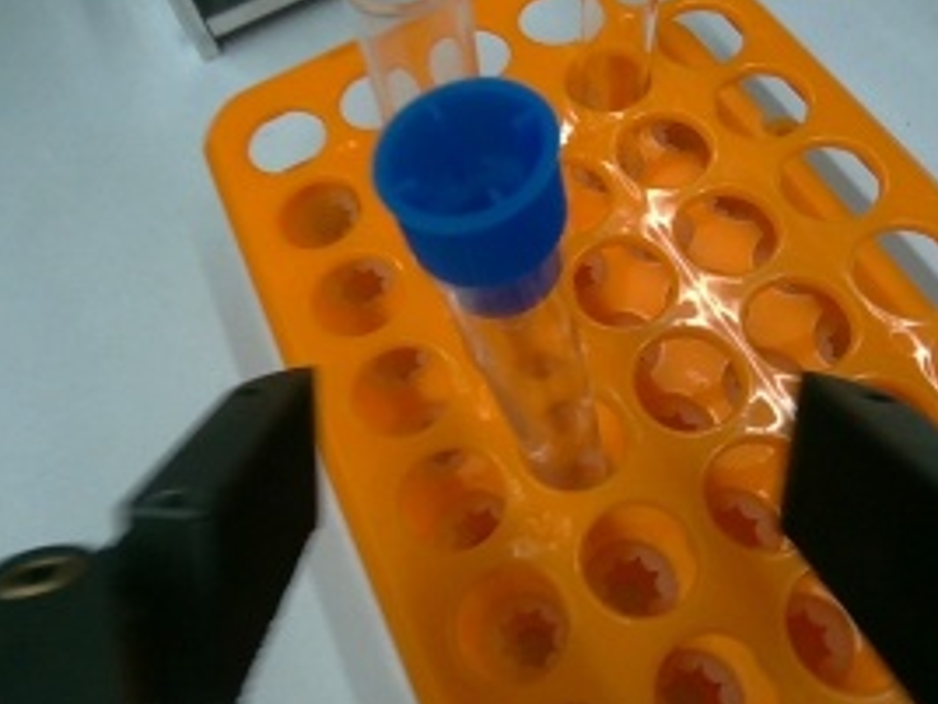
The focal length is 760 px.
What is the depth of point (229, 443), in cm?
7.4
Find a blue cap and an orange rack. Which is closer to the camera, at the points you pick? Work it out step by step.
Blue cap: at (467, 180), depth ~ 6.5 cm
Orange rack: at (628, 639), depth ~ 11.5 cm
Depths: 6.5 < 11.5
Closer to the camera: blue cap
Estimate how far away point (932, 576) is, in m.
0.068
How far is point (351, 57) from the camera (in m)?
0.173
